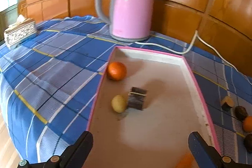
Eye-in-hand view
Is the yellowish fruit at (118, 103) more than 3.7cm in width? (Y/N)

N

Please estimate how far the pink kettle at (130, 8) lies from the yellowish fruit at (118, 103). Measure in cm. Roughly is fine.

30

